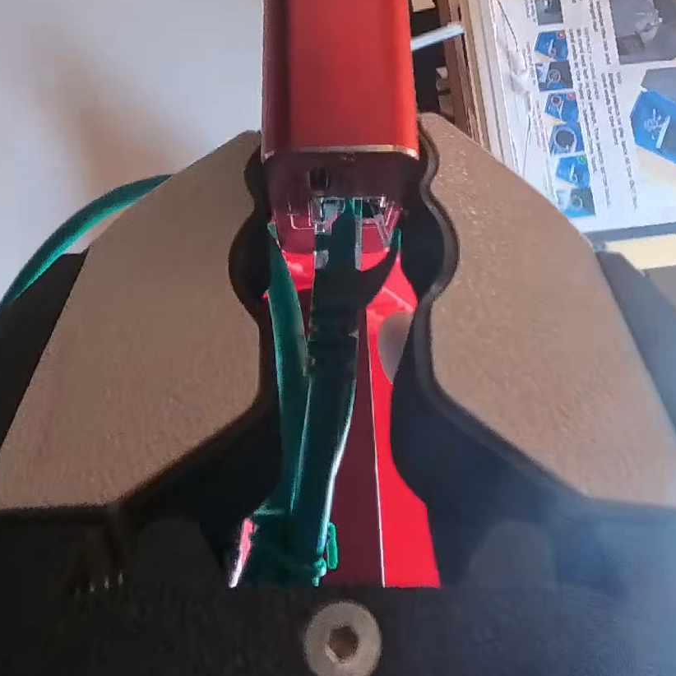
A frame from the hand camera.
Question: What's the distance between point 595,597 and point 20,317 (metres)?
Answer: About 0.070 m.

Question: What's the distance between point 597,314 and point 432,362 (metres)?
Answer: About 0.023 m.

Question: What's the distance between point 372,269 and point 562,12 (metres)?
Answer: About 0.538 m.

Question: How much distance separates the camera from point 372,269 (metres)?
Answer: About 0.125 m.

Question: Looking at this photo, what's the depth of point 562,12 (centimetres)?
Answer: About 53.9 cm.

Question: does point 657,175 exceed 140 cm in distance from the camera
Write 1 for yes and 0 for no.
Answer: 0

